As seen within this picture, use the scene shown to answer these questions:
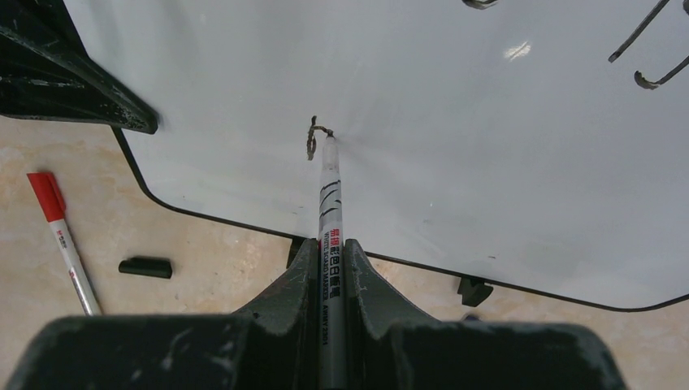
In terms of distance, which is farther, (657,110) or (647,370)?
(647,370)

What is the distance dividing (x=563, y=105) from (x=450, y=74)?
0.051m

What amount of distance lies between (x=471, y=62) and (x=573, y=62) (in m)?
0.038

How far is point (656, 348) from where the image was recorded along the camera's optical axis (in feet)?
1.078

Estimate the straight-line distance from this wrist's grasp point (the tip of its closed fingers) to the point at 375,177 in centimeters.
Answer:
7.2

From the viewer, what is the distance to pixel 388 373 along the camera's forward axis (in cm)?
3.2

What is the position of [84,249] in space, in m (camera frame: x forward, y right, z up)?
(0.297, -0.223, -0.044)

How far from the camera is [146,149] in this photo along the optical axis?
222 millimetres

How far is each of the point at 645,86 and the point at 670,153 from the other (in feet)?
0.148

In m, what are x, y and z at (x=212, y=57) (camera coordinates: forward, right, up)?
(0.161, -0.061, 0.065)

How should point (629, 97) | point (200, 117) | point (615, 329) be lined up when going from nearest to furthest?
1. point (629, 97)
2. point (200, 117)
3. point (615, 329)

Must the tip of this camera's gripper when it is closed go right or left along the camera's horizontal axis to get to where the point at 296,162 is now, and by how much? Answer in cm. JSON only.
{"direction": "left", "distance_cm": 2.5}

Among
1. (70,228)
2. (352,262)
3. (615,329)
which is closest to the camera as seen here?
(352,262)

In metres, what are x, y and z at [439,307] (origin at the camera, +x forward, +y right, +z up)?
(0.317, 0.085, -0.100)

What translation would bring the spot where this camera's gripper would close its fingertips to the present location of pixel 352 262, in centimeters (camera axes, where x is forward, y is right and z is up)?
(-3.9, 0.6, 0.0)

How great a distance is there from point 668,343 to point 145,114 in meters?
0.472

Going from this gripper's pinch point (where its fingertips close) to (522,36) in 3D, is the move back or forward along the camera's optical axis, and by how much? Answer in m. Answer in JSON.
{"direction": "back", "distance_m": 0.018}

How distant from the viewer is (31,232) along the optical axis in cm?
29.4

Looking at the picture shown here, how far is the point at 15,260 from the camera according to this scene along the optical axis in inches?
11.66

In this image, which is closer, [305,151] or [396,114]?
[396,114]

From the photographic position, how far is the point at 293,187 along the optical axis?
0.751ft

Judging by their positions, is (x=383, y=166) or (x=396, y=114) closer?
(x=396, y=114)

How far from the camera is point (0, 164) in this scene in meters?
0.286

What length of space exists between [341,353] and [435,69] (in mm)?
117

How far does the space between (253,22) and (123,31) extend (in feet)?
0.211

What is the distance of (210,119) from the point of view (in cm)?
19.2

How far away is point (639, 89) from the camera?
139 mm
